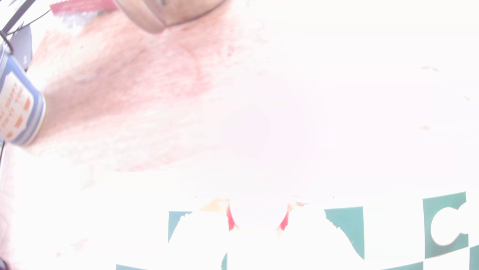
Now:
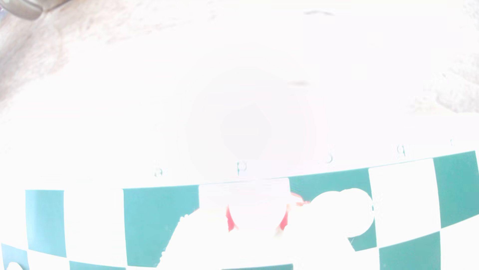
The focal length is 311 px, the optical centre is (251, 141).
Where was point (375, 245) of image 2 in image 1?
[468, 240]
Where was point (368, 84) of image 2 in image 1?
[464, 126]
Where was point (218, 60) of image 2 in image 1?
[367, 103]
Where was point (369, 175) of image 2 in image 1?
[466, 192]
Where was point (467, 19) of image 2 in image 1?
out of view
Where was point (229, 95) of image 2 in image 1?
[379, 132]
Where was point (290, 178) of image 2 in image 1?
[423, 195]
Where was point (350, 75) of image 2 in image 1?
[453, 119]
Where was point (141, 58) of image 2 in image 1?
[299, 94]
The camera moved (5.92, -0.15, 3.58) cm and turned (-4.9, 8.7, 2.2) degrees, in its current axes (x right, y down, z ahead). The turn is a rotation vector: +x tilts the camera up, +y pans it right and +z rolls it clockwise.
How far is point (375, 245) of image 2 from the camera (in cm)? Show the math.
In image 1: (468, 240)
Lens distortion: too large to triangulate
Estimated depth ≈ 11.7 cm
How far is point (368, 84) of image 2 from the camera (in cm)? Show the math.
In image 1: (464, 126)
Lens distortion: too large to triangulate
Estimated depth ≈ 14.2 cm
